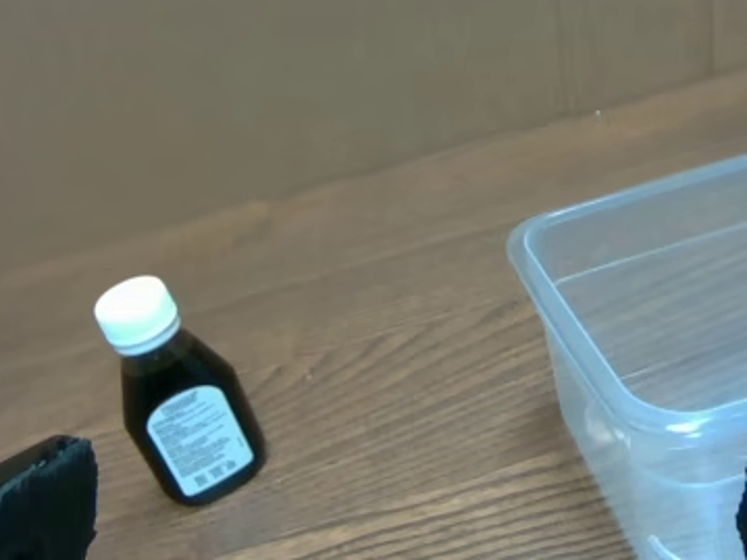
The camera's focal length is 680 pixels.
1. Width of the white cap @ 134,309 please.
3.0 centimetres.
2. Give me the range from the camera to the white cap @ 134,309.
27.6 centimetres.
